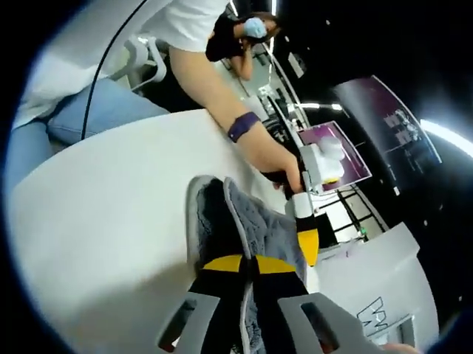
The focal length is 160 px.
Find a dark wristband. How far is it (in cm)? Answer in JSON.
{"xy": [244, 123], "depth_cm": 23.7}
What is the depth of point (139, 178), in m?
0.087
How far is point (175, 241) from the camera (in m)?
0.095
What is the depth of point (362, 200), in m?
3.598
